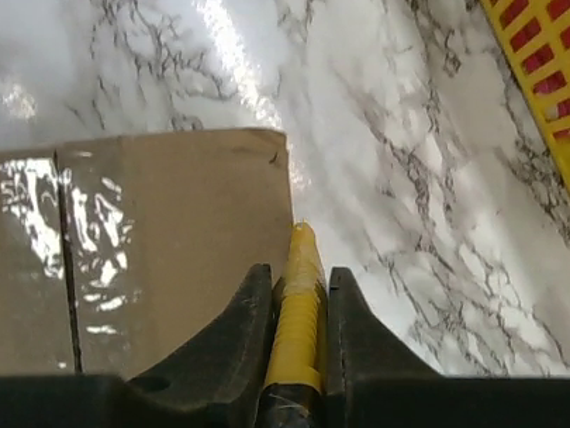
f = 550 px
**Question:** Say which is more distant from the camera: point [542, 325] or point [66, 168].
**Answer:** point [542, 325]

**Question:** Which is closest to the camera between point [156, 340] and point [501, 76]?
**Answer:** point [156, 340]

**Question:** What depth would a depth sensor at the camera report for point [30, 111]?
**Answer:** 0.308 meters

